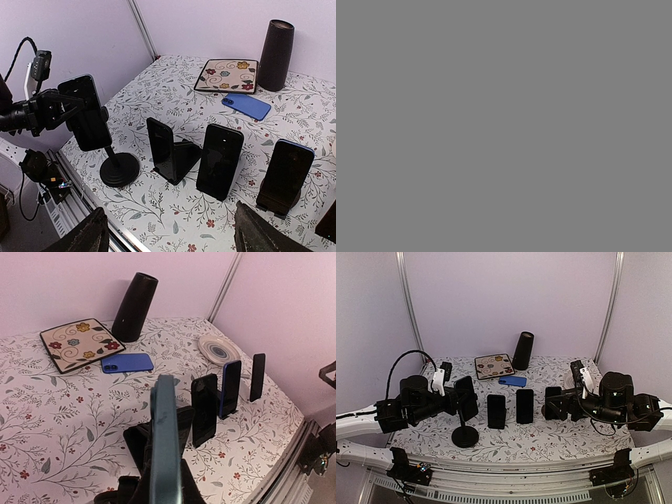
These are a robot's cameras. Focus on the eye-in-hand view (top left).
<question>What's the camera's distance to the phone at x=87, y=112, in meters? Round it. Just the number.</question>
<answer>0.30</answer>
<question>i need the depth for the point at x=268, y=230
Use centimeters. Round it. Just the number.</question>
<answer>6</answer>
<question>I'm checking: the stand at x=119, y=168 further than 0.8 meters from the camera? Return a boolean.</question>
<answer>false</answer>
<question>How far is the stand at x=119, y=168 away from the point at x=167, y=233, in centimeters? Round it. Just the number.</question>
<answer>22</answer>
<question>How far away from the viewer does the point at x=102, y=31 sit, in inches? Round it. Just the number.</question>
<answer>28</answer>
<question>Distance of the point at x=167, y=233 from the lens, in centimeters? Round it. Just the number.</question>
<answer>33</answer>
